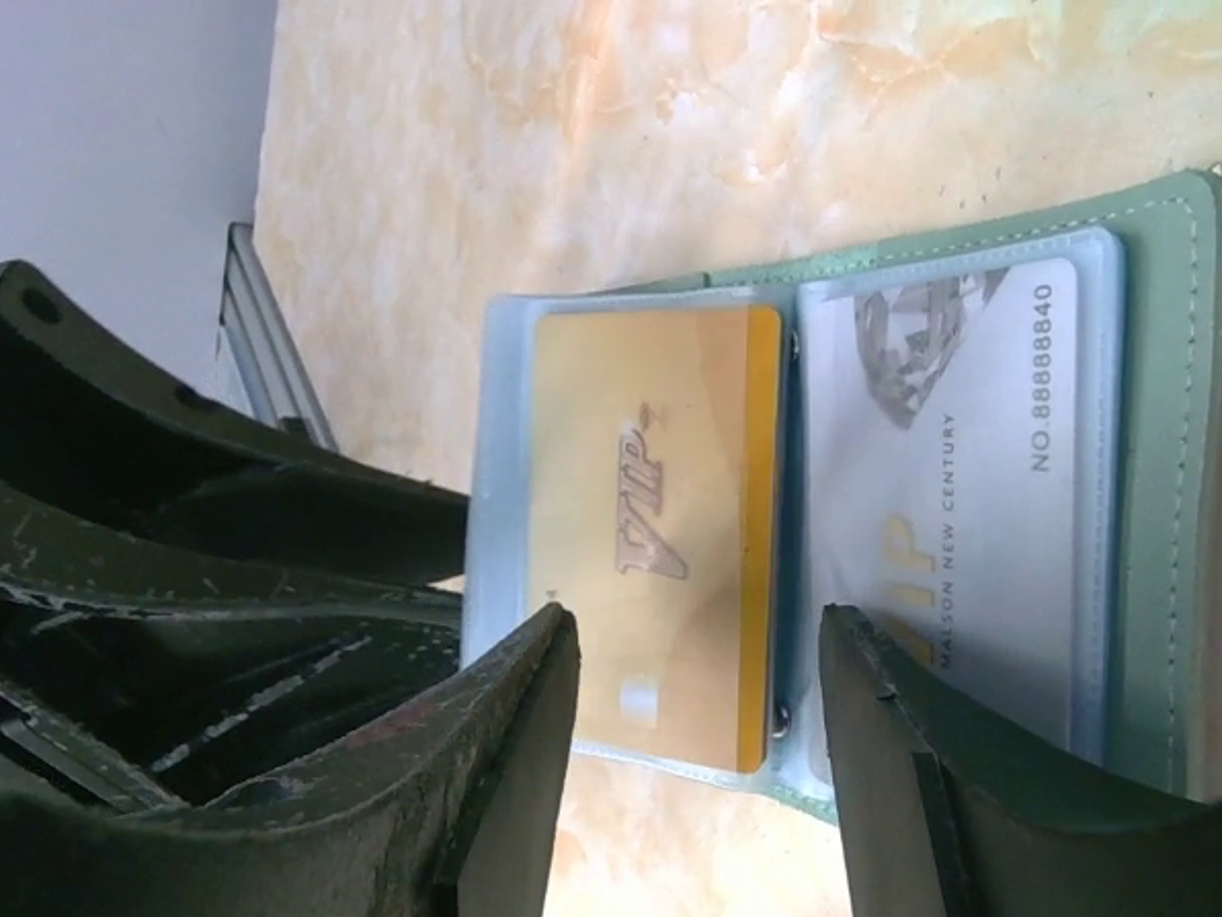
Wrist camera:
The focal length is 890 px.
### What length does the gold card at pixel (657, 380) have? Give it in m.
0.08

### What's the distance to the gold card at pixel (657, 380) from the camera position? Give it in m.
0.17

